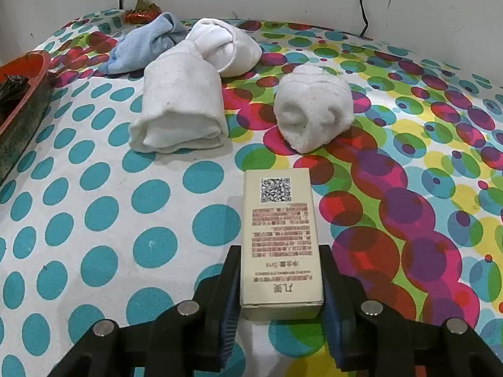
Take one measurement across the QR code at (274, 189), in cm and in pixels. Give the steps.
Actual span ≈ 1.2 cm
Edge pixels: (261, 190), (290, 189)
Span in the image = √((290 - 261)² + (190 - 189)²) = 29 px
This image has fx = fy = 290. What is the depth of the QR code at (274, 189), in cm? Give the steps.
Depth = focal length · actual span / span in the image = 290 · 1.2 / 29 = 12.0 cm
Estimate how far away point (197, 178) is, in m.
0.16
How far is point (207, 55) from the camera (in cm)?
20.9
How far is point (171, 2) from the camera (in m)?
0.34
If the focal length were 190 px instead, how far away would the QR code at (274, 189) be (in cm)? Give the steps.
Depth = focal length · actual span / span in the image = 190 · 1.2 / 29 = 7.9 cm
